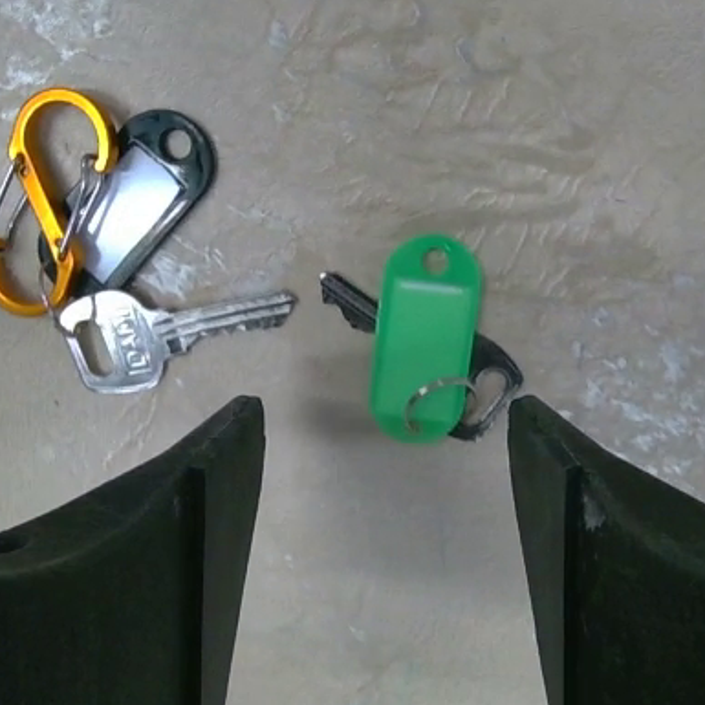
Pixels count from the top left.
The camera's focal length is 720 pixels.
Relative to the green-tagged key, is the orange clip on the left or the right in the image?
Left.
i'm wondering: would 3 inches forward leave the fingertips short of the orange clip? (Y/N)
N.
